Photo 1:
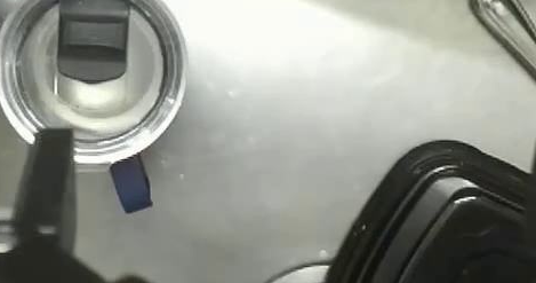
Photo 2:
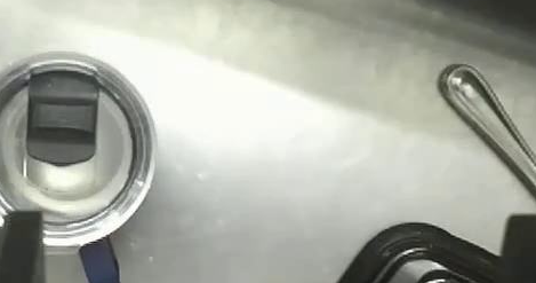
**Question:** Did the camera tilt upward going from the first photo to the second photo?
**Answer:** Yes.

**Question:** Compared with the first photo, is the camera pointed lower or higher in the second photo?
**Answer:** Higher.

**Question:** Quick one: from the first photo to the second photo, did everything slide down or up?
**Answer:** Down.

